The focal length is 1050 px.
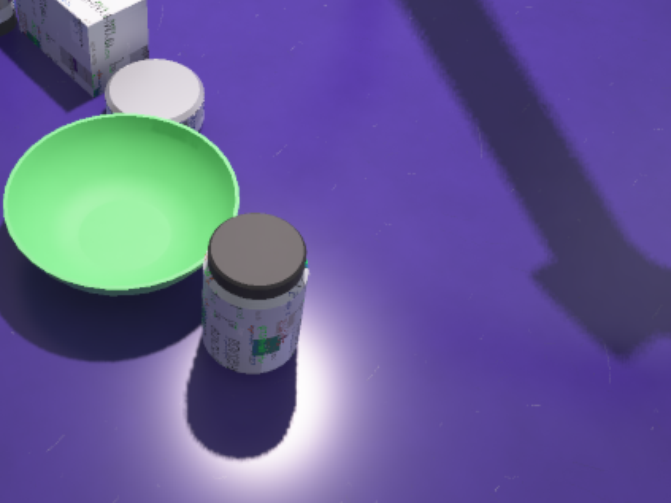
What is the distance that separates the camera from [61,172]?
83.1cm

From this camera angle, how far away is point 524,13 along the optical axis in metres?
1.055

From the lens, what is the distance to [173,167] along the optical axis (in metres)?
0.851

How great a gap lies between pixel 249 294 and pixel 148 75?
0.297 metres

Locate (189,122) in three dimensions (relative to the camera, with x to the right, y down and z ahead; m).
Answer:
(-0.123, -0.108, 0.880)

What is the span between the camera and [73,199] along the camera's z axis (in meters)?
0.834

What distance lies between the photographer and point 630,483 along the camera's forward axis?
29.18 inches

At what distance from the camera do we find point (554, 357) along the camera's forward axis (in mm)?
800

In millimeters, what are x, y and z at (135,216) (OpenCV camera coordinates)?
(-160, -28, 835)

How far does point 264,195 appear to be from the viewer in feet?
2.852

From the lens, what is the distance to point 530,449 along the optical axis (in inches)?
29.46
